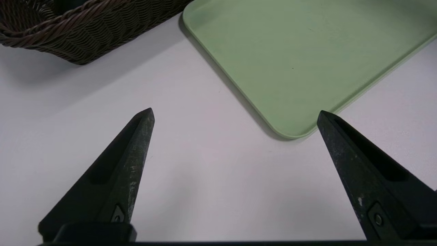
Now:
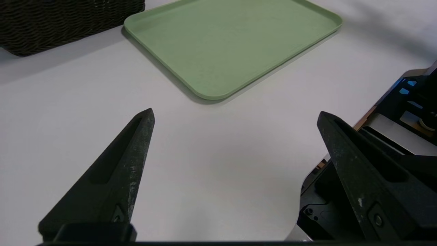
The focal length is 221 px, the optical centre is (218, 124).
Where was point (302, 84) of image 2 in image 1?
[392, 114]
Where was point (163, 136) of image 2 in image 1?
[239, 180]
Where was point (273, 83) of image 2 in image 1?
[357, 111]
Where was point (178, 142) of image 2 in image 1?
[254, 188]
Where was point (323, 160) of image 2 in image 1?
hidden
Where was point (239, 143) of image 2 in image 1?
[316, 193]
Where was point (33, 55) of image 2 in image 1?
[91, 62]
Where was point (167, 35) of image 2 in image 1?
[233, 32]
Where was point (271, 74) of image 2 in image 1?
[355, 98]
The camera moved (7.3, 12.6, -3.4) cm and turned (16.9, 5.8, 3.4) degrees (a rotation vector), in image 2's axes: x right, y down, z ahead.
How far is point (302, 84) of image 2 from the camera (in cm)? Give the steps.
Same point in image 1: (392, 114)
Lens distortion: small
Corrected for the turn = (392, 114) rotated by (-16.9, -5.8, -3.4) degrees = (363, 169)
Disparity in y = 169 − 84 = 85 px
Pixels from centre = 169 − 124 = 45 px
Depth = (focal length × move down − pixels from centre × move ahead) ÷ disparity = (221 × 12.6 − 45 × (-3.4)) ÷ 85 = (2784.6 − (-153)) ÷ 85 = 2937.6 ÷ 85 = 34.6 cm
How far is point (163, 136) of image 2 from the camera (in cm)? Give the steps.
Same point in image 1: (239, 180)
Lens distortion: small
Corrected for the turn = (239, 180) rotated by (-16.9, -5.8, -3.4) degrees = (223, 256)
Disparity in y = 256 − 136 = 120 px
Pixels from centre = 256 − 124 = 132 px
Depth = (focal length × move down − pixels from centre × move ahead) ÷ disparity = (221 × 12.6 − 132 × (-3.4)) ÷ 120 = (2784.6 − (-448.8)) ÷ 120 = 3233.4 ÷ 120 = 26.9 cm
